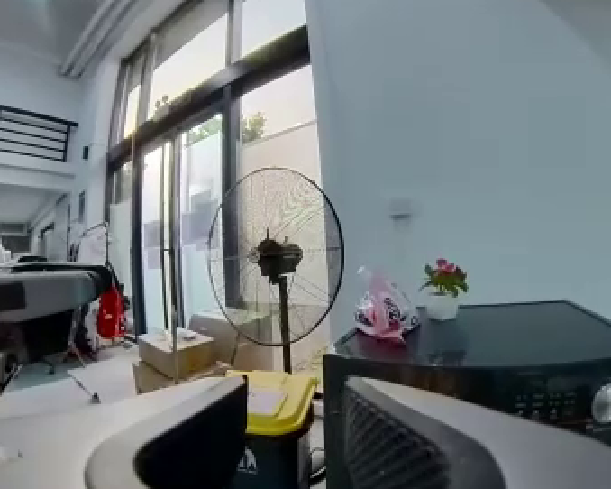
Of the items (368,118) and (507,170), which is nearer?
(507,170)

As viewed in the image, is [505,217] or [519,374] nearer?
[519,374]

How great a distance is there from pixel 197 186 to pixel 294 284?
1.46 metres

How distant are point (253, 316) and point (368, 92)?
134.5 centimetres

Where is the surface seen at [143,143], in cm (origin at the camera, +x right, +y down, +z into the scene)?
(-183.6, -115.8, 271.4)

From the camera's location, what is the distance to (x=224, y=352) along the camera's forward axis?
1399 millimetres

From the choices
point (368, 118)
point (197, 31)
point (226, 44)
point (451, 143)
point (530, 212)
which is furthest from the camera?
point (197, 31)

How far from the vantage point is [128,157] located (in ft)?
9.67

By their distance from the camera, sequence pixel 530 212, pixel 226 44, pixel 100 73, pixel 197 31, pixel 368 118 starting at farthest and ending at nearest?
pixel 100 73 > pixel 197 31 > pixel 226 44 > pixel 368 118 > pixel 530 212

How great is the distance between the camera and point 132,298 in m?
2.72

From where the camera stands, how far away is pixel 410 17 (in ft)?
3.39

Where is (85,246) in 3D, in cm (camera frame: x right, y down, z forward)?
(-238.5, 1.5, 246.4)

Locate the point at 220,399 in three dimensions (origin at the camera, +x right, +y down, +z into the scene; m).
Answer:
(-0.026, 0.048, 0.074)

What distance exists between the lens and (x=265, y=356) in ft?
4.44

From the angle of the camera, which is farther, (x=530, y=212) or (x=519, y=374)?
(x=530, y=212)

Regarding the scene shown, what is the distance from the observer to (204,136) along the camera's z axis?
224.7 cm

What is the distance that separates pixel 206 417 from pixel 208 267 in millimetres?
2142

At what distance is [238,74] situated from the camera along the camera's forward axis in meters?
1.98

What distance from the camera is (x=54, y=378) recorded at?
5.768 ft

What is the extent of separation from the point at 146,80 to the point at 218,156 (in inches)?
80.03

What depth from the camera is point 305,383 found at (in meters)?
0.98

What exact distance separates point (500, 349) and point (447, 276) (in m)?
0.29

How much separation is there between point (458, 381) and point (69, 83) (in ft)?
20.07
